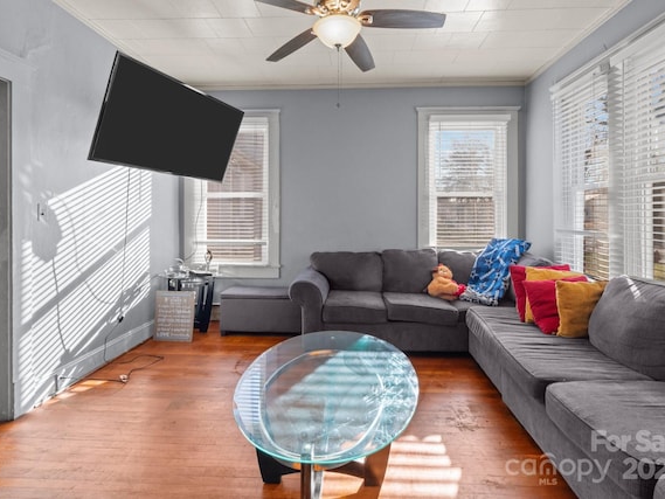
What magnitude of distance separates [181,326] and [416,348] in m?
2.19

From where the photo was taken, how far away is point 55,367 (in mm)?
2890

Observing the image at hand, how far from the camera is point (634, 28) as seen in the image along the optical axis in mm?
2746

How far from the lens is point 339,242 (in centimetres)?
466

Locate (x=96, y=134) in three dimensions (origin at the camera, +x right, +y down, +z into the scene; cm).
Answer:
(-141, -68, 260)

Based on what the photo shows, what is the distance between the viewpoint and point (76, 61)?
3073 millimetres

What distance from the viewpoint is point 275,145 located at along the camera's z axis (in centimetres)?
463

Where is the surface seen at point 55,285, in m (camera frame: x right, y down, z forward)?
(-1.83, 0.24, 2.88)

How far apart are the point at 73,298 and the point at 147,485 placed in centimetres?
168

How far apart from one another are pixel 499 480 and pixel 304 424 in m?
0.97

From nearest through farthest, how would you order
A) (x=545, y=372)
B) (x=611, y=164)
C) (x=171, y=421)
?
(x=545, y=372), (x=171, y=421), (x=611, y=164)

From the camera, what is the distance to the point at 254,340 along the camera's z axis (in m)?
4.13

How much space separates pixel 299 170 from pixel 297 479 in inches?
130

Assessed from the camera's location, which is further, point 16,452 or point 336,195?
point 336,195

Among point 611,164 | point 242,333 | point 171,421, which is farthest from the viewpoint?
point 242,333

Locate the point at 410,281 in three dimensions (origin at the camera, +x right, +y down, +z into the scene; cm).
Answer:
(76, 31, 419)

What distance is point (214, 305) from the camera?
15.7 ft

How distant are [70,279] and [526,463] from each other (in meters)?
3.01

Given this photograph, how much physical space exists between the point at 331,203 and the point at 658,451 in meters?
3.62

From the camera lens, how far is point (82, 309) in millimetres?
3157

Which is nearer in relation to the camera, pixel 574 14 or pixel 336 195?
pixel 574 14

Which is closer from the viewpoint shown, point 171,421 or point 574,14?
point 171,421

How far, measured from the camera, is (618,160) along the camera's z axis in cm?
293
